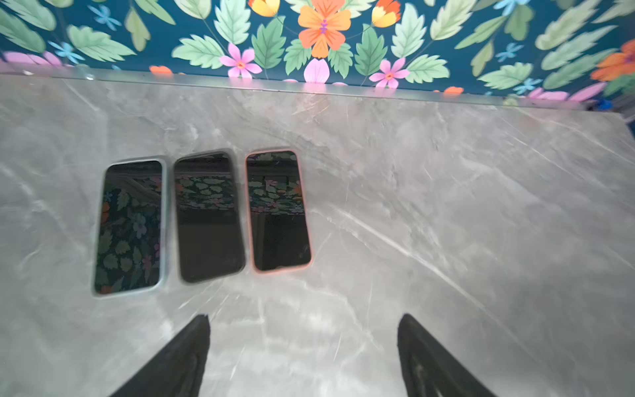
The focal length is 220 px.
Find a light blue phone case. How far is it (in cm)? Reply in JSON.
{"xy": [131, 227], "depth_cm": 25.4}
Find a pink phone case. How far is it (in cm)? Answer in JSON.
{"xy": [278, 209], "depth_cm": 27.8}
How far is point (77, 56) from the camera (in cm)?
33.3
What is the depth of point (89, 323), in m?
0.23
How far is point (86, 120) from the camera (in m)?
0.30
